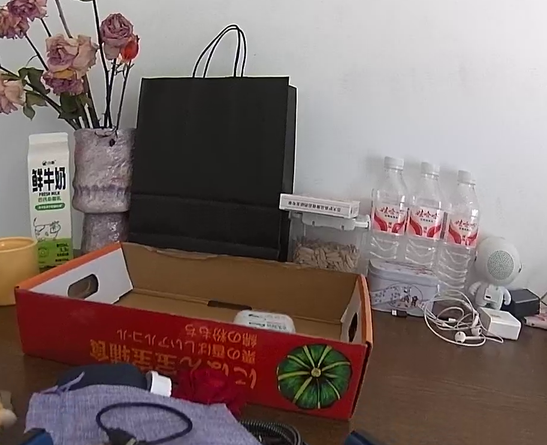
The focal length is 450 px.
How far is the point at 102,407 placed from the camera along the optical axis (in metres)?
0.244

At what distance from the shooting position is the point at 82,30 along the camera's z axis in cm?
81.2

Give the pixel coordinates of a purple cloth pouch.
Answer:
(151, 435)

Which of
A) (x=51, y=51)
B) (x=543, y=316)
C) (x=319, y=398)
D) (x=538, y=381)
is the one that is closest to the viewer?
(x=319, y=398)

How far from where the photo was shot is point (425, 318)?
2.023 feet

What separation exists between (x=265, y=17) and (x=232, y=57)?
0.325ft

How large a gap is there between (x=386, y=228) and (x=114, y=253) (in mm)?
421

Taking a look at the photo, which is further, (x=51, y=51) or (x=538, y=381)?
(x=51, y=51)

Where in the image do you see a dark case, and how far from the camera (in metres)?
[103, 375], 0.285 metres

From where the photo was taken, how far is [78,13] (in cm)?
80.9

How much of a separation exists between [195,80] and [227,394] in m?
0.531

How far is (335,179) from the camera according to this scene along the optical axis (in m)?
0.772

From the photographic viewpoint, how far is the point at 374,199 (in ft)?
2.382

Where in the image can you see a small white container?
(268, 319)

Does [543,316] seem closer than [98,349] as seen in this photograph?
No

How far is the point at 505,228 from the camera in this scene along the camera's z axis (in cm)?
72.5

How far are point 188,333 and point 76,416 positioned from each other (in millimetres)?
129

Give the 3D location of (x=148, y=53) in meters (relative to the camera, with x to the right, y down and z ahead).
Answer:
(-0.222, -0.337, 0.797)

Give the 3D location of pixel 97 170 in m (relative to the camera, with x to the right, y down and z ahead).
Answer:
(-0.289, -0.097, 0.709)

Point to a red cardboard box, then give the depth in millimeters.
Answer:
[193, 351], 347 millimeters

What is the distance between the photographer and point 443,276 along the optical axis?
70.7 cm
